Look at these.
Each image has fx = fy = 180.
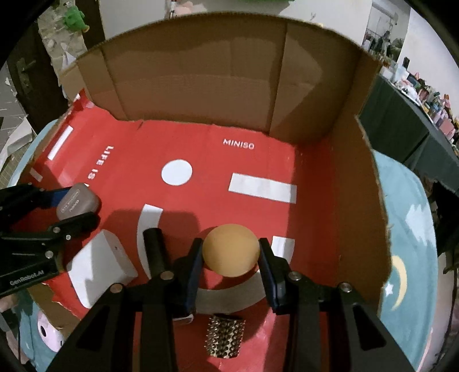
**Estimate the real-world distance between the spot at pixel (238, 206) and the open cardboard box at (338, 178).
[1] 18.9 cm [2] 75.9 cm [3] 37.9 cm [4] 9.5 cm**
[4] 9.5 cm

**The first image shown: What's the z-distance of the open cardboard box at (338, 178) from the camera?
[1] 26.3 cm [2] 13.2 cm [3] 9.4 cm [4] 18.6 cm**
[2] 13.2 cm

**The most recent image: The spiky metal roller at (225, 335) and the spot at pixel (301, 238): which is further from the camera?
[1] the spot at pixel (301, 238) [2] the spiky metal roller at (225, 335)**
[1] the spot at pixel (301, 238)

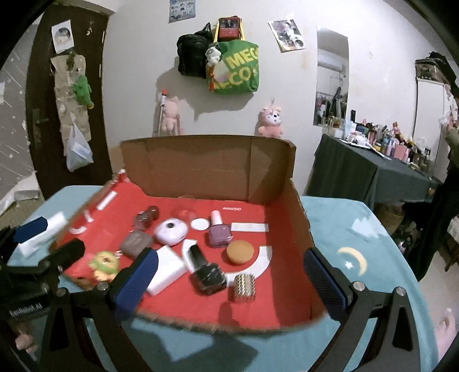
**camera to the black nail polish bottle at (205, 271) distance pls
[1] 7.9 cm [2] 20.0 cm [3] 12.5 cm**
[2] 20.0 cm

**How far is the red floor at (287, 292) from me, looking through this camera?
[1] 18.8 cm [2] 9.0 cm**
[1] 18.8 cm

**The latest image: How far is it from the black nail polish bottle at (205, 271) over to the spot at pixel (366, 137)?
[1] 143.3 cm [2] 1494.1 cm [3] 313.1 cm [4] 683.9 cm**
[1] 143.3 cm

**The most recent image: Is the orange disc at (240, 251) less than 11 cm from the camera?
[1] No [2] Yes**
[1] No

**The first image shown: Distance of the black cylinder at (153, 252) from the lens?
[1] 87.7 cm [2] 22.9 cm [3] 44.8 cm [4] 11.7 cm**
[4] 11.7 cm

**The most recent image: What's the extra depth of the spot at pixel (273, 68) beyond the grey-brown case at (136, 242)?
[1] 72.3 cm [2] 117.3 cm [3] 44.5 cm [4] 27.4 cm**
[1] 72.3 cm

